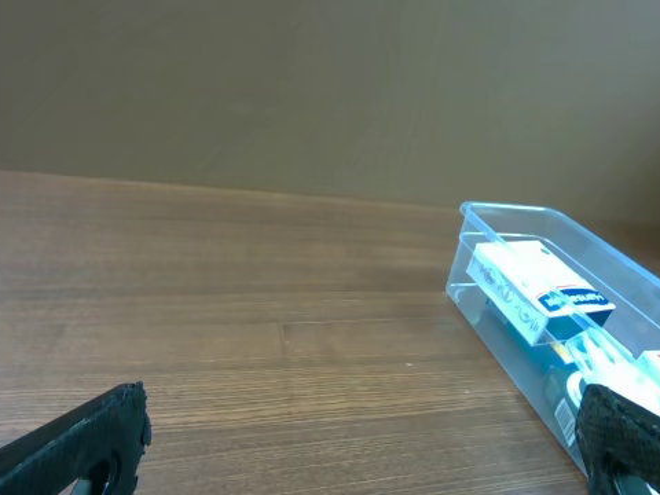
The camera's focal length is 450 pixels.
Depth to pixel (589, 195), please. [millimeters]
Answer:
723 mm
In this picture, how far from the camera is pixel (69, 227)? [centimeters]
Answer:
46.7 cm
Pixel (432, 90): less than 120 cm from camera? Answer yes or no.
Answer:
yes
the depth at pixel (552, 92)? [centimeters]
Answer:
61.1 cm
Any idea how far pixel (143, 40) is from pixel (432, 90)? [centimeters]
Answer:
34.8 cm
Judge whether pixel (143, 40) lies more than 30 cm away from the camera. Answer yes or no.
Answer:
yes
